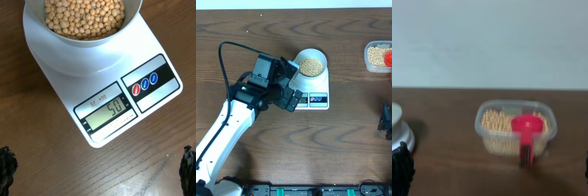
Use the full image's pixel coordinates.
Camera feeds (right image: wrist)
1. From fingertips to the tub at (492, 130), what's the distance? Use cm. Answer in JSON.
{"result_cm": 23}
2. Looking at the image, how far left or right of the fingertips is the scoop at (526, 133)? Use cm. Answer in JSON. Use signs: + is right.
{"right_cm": 5}
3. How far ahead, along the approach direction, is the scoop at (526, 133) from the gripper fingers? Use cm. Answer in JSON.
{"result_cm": 19}
